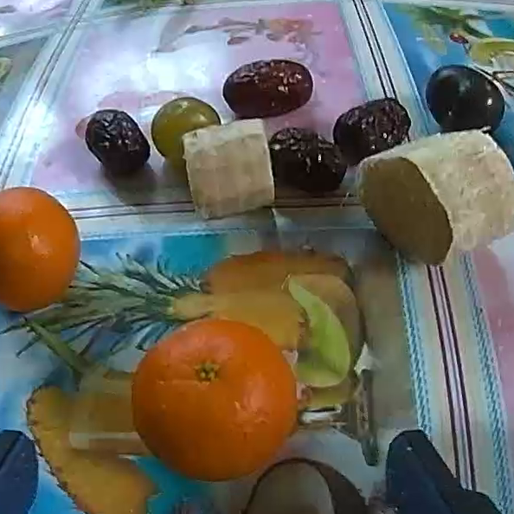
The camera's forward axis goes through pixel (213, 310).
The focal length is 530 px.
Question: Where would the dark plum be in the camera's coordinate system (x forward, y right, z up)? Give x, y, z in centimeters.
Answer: [14.5, 8.1, 6.4]

